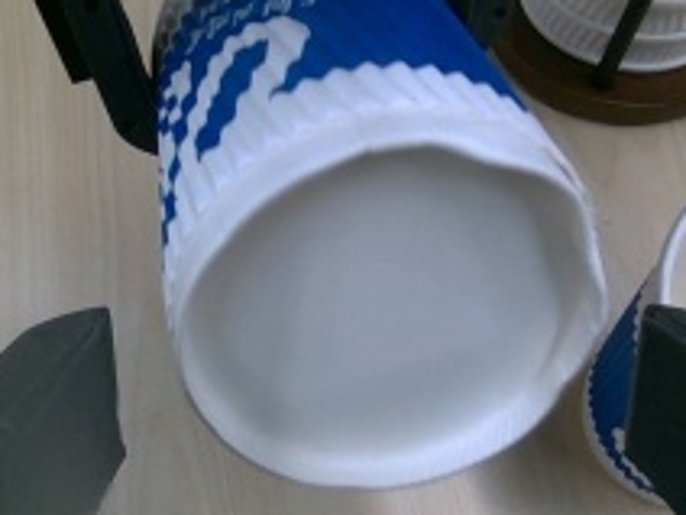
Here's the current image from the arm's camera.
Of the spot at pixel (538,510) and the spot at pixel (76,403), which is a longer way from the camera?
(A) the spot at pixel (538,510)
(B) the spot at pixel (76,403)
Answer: A
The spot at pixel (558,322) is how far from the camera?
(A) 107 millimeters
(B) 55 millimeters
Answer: A
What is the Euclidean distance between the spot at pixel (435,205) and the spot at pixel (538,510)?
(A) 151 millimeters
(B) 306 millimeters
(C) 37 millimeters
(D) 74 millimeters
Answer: A
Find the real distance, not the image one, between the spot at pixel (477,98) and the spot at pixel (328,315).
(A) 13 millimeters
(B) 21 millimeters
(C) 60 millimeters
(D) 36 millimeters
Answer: D
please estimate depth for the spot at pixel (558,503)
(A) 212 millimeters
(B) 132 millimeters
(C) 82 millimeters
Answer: A
